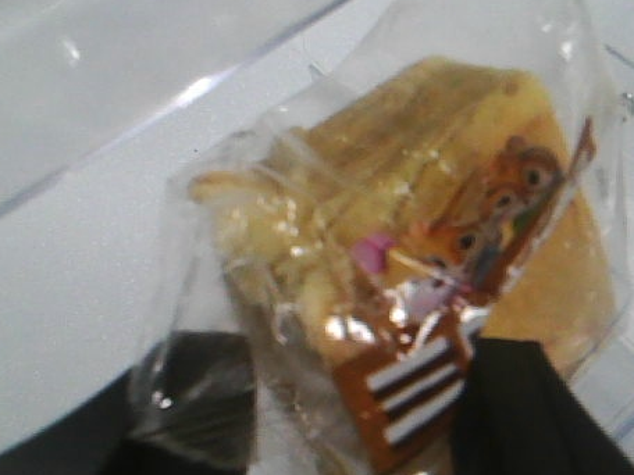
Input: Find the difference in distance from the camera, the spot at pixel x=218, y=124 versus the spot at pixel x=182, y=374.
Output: Taking the spot at pixel x=182, y=374 as the reference, the spot at pixel x=218, y=124 is farther away by 262 millimetres.
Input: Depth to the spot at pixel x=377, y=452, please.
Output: The scene depth at the spot at pixel x=377, y=452 is 96 millimetres.
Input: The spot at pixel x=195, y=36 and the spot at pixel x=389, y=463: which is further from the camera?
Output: When the spot at pixel x=195, y=36 and the spot at pixel x=389, y=463 are compared by camera distance, the farther is the spot at pixel x=195, y=36.
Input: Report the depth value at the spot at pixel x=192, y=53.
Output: The spot at pixel x=192, y=53 lies at roughly 384 millimetres from the camera.
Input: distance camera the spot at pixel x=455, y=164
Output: In camera coordinates, the spot at pixel x=455, y=164 has a depth of 108 millimetres.
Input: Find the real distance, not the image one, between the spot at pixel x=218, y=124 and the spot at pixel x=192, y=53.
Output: From the spot at pixel x=218, y=124 to the spot at pixel x=192, y=53 it is 55 millimetres.
